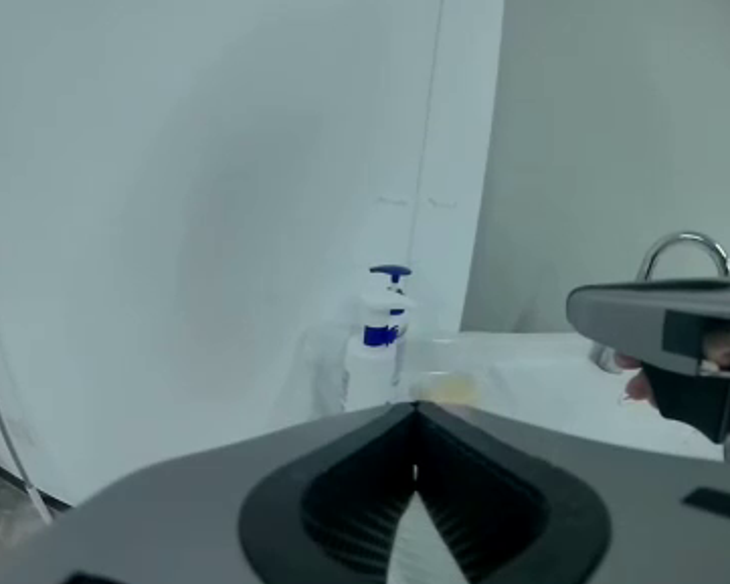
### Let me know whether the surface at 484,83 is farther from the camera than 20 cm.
yes

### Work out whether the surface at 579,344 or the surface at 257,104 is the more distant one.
the surface at 579,344

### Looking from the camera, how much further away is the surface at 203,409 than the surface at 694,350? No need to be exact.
roughly 44 cm

